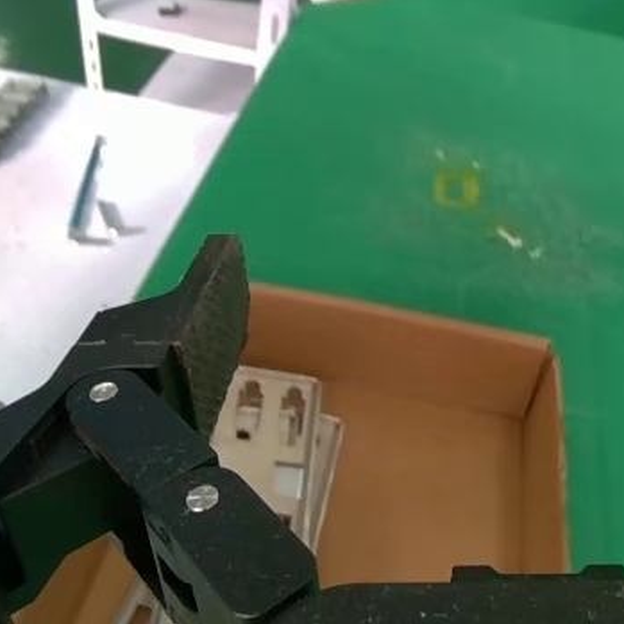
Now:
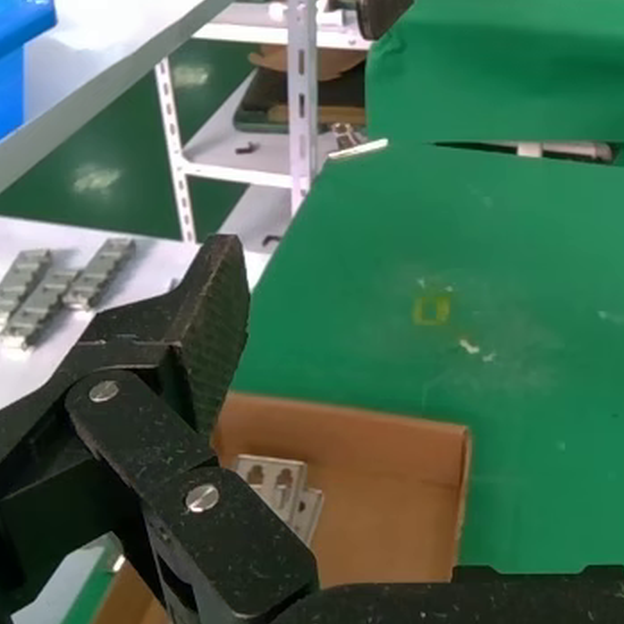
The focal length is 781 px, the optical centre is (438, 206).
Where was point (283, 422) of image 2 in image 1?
[287, 322]
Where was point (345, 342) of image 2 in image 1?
[350, 221]
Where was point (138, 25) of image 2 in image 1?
out of view
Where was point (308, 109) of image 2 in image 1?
out of view
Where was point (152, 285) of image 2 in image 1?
[71, 139]
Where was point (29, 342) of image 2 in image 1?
out of view
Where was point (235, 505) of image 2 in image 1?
on the gripper
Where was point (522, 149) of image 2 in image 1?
hidden
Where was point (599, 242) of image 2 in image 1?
out of view
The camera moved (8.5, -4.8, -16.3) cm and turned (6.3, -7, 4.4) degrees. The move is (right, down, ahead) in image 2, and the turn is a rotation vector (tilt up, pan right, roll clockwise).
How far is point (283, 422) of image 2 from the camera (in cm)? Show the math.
Match in image 1: (287, 322)
Lens distortion: small
With the camera's turn undone = (287, 322) rotated by (-6.3, 7, -4.4) degrees = (394, 417)
Parallax in x = 394 - 283 = 111 px
Pixels from centre = 394 - 438 = -44 px
Depth = (focal length · move right - pixels from centre · move ahead) / parallax = (781 · 8.5 - (-44) · (-16.3)) / 111 = (6638.5 - 717.2) / 111 = 5921.3 / 111 = 53.3 cm
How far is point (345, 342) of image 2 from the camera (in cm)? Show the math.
Match in image 1: (350, 221)
Lens distortion: small
With the camera's turn undone = (350, 221) rotated by (-6.3, 7, -4.4) degrees = (450, 310)
Parallax in x = 450 - 345 = 105 px
Pixels from centre = 450 - 438 = 12 px
Depth = (focal length · move right - pixels from centre · move ahead) / parallax = (781 · 8.5 - 12 · (-16.3)) / 105 = (6638.5 - (-195.6)) / 105 = 6834.1 / 105 = 65.1 cm
